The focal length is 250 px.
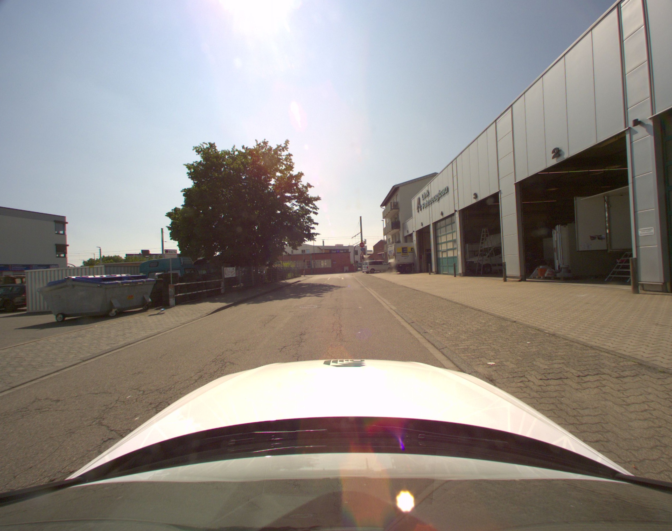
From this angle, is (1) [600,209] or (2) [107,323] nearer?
(2) [107,323]

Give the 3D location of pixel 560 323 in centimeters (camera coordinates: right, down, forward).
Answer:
(435, 116, 497)

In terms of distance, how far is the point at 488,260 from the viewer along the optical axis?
19.7 meters

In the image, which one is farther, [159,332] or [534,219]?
[534,219]

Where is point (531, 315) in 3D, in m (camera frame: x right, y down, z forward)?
(4.42, 1.17, 5.84)

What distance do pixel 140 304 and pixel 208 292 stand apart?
13.1ft

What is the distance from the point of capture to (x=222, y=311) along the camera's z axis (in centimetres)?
990

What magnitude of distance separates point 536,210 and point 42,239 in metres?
65.8

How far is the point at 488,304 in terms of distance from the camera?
7.45m

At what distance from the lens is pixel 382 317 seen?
7.15m

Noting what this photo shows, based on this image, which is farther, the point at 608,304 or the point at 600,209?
the point at 600,209

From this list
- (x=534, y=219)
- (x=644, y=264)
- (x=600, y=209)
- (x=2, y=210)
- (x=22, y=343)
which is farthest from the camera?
(x=2, y=210)

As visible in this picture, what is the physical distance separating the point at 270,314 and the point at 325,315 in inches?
81.0

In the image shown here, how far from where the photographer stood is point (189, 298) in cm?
1213

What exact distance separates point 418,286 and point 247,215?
45.5 ft

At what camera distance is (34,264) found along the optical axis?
34845mm

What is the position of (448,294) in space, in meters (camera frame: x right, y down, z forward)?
(4.26, 1.21, 9.94)

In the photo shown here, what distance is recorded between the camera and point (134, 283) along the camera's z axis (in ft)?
30.5

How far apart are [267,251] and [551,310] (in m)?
20.8

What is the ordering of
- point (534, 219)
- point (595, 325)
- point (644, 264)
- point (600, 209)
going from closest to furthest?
point (595, 325)
point (644, 264)
point (600, 209)
point (534, 219)

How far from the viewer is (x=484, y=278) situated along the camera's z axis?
14862 millimetres

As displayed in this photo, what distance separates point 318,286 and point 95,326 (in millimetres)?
12674

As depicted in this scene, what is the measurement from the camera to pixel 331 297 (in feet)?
40.1
